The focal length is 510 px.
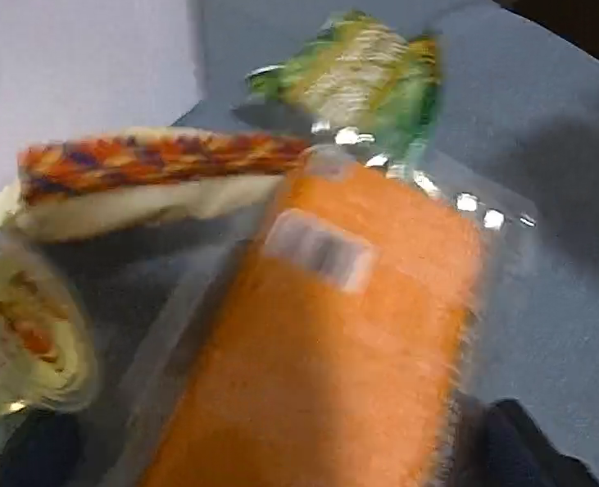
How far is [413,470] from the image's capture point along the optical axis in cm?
9.5

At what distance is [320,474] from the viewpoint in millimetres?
92

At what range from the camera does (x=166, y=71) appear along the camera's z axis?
157 mm

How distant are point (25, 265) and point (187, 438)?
55 mm

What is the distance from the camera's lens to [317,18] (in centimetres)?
23.6

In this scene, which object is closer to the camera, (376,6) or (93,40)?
(93,40)

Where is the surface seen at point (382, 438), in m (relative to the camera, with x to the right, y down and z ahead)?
(0.017, 0.040, 0.097)

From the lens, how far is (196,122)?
18.4 cm

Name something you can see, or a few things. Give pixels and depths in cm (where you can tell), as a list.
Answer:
- green packet (356, 79): 15.8 cm
- striped packet (145, 178)

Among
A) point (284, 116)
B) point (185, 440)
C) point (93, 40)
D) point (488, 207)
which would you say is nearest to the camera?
point (185, 440)

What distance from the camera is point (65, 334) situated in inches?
4.33

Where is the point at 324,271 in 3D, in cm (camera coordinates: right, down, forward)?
(0.6, 0.6, 11.1)

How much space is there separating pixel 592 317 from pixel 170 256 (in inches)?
5.34

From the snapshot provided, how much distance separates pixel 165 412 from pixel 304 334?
45 mm

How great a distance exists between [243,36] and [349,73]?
0.09m

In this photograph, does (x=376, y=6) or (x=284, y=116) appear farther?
(x=376, y=6)

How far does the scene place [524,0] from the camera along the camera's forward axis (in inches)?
41.20

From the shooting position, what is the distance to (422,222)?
0.402ft
